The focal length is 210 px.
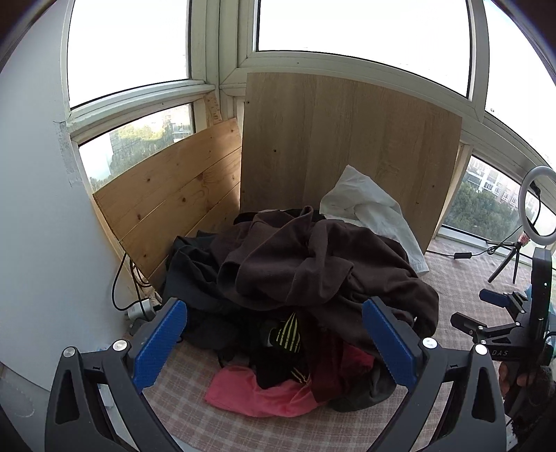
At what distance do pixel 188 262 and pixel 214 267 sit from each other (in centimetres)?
4.9

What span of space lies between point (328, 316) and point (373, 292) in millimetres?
65

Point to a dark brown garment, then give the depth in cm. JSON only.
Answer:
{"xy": [313, 264], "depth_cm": 22.3}

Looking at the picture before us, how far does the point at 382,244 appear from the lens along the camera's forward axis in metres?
0.266

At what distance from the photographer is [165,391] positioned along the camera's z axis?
23.6 centimetres

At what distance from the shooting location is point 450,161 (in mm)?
362

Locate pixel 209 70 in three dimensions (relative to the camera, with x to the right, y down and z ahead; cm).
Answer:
(-16.9, -41.6, 41.0)

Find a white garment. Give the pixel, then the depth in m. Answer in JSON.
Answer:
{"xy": [372, 205], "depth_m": 0.391}

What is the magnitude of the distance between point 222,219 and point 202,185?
0.104 metres

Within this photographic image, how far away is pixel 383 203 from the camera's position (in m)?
0.390

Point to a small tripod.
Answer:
(535, 216)

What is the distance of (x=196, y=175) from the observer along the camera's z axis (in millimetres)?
413

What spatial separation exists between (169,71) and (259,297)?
515 millimetres

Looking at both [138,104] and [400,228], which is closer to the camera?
[138,104]

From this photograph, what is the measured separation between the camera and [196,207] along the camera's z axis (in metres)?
0.421

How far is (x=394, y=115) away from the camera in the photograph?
1.183 feet

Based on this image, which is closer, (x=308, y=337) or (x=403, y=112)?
(x=308, y=337)

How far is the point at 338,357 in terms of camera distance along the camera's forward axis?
8.56 inches

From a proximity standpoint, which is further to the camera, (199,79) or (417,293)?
(199,79)

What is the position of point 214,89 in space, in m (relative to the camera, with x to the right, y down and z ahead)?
(-0.157, -0.365, 0.438)
